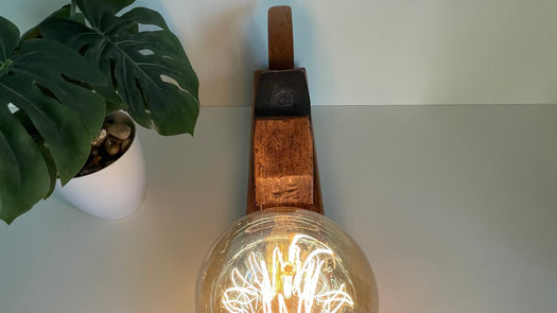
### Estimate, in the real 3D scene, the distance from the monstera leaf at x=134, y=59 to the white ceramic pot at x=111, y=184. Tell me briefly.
Just about 4.0 inches.

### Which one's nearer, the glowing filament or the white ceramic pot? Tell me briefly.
The glowing filament is nearer.

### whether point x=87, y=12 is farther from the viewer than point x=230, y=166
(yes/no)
no

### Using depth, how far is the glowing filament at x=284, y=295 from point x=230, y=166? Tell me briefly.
I'd say 7.1 inches.

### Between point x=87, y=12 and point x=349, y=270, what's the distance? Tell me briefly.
Around 10.2 inches.

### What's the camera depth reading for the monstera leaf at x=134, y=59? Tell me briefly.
13.9 inches.

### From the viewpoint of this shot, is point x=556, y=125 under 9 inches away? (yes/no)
no

